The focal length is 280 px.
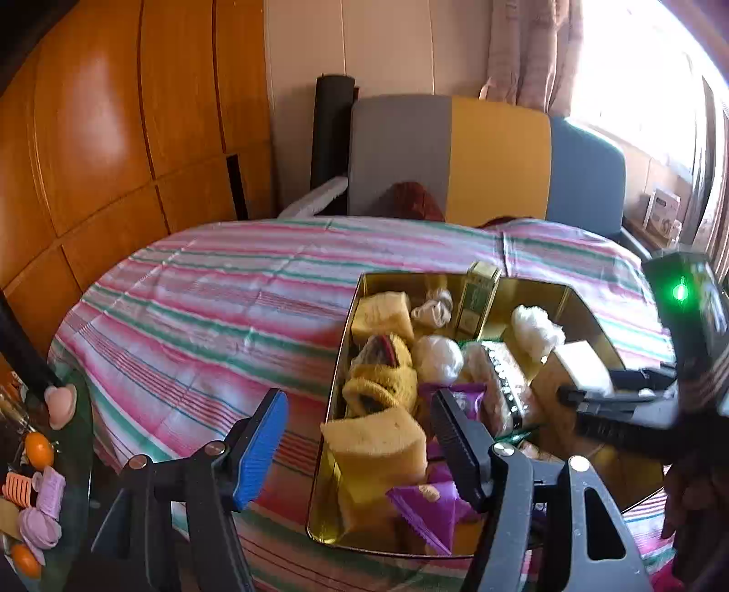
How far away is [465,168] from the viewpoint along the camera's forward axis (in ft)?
2.686

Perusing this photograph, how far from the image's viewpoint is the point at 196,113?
2.199 feet

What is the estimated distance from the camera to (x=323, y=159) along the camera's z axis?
0.994m

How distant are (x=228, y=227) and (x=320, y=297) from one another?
1.338 feet

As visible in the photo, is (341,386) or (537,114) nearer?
(341,386)

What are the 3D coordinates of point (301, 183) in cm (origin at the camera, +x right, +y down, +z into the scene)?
(-28.9, -66.6, 127.1)

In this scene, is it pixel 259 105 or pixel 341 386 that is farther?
pixel 259 105

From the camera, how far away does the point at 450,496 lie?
135 millimetres

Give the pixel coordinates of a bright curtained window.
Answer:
[638,68]

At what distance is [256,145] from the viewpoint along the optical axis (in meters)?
1.045

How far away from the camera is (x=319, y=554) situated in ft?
0.459

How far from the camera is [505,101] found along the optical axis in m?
0.766

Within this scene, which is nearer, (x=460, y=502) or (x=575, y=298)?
(x=460, y=502)

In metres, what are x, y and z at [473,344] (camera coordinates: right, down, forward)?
(0.105, 0.025, 0.241)

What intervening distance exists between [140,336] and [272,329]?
0.720 feet

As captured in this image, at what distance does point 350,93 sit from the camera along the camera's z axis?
884 millimetres

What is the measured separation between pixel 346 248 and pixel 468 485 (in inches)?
17.14

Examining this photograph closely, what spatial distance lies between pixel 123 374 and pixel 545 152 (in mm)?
1235
